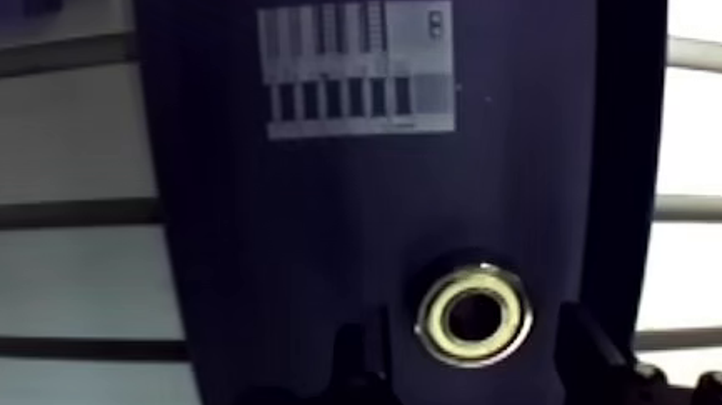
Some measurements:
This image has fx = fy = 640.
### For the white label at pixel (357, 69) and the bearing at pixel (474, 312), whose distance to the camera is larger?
the bearing

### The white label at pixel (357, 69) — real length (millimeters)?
50 mm

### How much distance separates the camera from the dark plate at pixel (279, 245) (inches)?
7.2 in

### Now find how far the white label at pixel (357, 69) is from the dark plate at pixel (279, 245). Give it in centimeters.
5.5 cm

